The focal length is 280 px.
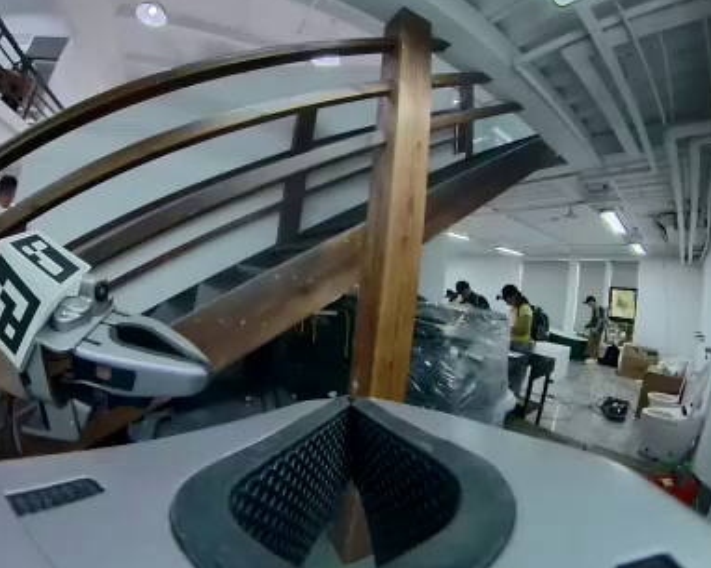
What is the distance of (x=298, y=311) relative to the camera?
92.4 cm

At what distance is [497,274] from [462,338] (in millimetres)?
4917

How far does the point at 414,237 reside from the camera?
93.9cm

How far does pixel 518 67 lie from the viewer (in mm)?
1090

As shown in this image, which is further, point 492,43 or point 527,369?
point 527,369

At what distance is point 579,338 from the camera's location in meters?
5.300

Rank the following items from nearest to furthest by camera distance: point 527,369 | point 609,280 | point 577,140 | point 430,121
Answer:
1. point 430,121
2. point 577,140
3. point 527,369
4. point 609,280

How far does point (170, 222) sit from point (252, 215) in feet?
5.016

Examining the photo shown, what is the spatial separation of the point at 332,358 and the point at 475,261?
4.633 m

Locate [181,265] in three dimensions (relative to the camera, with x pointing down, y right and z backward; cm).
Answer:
(-11.8, -126.2, -184.1)

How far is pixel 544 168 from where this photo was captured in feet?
7.186

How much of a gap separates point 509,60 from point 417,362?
5.521 feet

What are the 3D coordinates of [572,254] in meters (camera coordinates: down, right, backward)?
(-0.538, 4.472, -4.934)

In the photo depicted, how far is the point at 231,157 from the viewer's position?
1.900 meters

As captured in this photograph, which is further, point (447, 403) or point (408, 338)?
point (447, 403)

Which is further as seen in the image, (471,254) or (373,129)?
(471,254)

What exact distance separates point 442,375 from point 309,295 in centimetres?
83.2

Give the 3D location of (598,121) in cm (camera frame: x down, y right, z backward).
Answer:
(-125.6, 196.6, -161.2)

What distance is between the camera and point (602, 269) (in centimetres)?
484.6

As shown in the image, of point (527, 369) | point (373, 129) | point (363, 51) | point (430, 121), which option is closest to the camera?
point (363, 51)

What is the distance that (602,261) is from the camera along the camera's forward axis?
4814 mm

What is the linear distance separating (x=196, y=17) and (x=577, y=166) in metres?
3.201

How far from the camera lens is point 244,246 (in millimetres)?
2068
